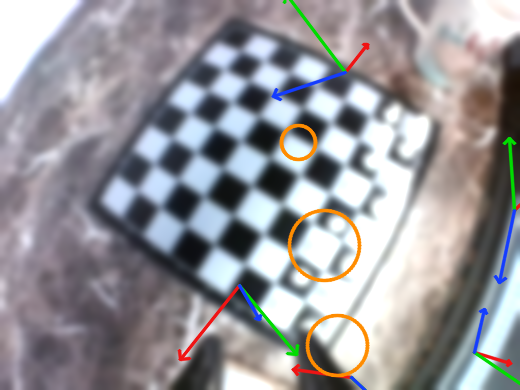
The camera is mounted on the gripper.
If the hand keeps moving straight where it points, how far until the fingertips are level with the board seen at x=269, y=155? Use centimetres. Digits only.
19.0

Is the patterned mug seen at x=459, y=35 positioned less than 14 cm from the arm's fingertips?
no

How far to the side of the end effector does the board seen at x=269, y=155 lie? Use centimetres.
1.2 to the right

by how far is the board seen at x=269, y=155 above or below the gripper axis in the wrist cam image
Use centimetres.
1.6 up

